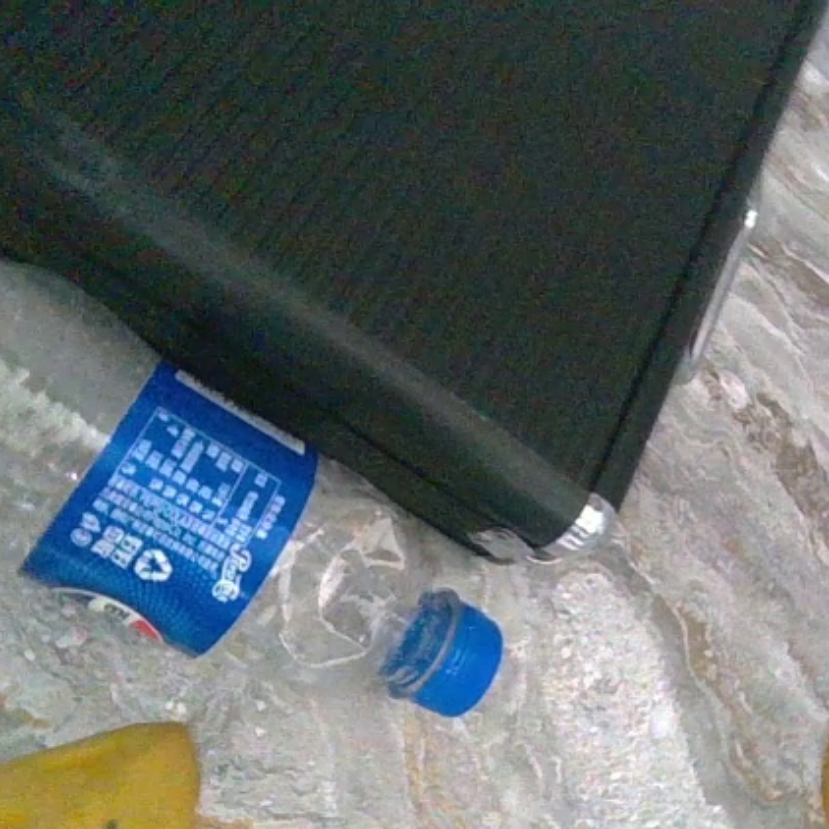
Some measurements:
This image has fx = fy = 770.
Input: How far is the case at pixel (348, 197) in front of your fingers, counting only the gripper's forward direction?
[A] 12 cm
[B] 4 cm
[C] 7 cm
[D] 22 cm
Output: A
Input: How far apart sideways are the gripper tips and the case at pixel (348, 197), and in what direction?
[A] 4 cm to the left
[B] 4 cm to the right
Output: A
